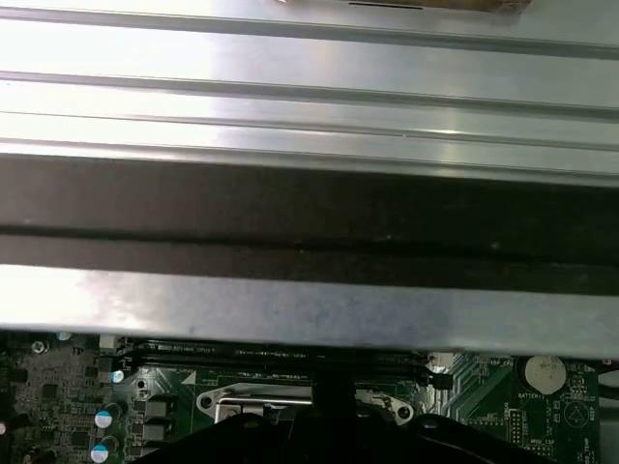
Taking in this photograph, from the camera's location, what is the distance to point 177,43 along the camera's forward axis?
0.22 m

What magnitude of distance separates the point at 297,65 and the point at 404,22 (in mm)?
70

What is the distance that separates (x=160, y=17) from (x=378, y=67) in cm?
13.2

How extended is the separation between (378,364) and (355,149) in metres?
0.12

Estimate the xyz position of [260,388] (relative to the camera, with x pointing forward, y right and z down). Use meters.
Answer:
(0.181, -0.022, 0.072)

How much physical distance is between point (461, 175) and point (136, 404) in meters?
0.21

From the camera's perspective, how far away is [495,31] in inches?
8.99

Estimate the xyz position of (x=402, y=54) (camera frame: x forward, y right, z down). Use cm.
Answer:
(22.6, 5.6, -10.8)

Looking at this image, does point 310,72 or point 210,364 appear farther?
point 310,72

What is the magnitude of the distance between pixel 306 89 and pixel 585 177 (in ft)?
0.56

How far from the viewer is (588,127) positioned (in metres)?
0.22

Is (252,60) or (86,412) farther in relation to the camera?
(252,60)

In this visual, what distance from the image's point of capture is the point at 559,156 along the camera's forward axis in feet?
0.73

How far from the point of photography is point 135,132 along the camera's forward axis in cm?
21.9

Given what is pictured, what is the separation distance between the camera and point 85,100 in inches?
8.65

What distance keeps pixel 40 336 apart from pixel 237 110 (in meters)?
0.15

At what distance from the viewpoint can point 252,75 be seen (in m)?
0.22

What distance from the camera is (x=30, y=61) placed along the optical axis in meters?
0.22

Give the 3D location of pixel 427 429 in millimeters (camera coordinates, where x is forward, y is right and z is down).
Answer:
(103, 32, 52)

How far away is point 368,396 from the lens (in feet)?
0.59
